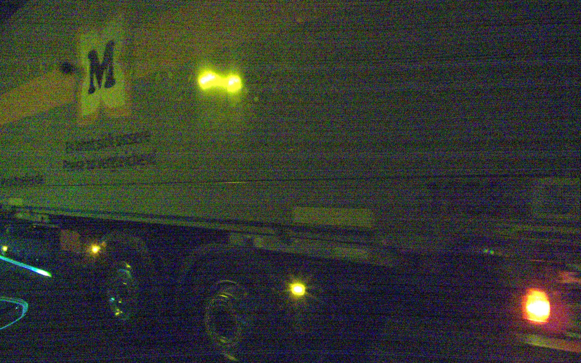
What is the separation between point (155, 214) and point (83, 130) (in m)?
1.49

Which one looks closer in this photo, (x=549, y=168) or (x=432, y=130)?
(x=549, y=168)

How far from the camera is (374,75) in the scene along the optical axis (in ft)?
4.54

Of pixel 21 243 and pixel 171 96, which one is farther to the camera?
pixel 21 243

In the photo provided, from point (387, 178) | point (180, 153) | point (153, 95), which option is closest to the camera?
point (387, 178)

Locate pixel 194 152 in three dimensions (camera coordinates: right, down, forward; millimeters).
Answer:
(-741, -255, 2276)

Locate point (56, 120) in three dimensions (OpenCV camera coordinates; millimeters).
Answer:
(-2779, -758, 3524)

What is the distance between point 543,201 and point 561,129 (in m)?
0.26

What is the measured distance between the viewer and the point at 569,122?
1.08 m

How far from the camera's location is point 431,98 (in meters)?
1.41

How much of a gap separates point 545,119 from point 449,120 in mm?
317

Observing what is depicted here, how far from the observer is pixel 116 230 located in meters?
3.87

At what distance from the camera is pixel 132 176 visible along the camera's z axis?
8.83 ft

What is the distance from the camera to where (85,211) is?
326 cm

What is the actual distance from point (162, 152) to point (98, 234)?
201cm

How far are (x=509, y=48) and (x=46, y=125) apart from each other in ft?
15.1

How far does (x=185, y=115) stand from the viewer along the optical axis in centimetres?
232

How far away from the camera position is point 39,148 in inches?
150

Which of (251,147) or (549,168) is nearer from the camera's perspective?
(549,168)

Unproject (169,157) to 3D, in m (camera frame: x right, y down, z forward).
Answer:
(-0.99, -0.23, 2.43)

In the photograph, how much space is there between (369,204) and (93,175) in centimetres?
293

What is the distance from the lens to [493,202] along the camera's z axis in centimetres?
114

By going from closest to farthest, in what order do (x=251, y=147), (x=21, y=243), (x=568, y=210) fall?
(x=568, y=210), (x=251, y=147), (x=21, y=243)
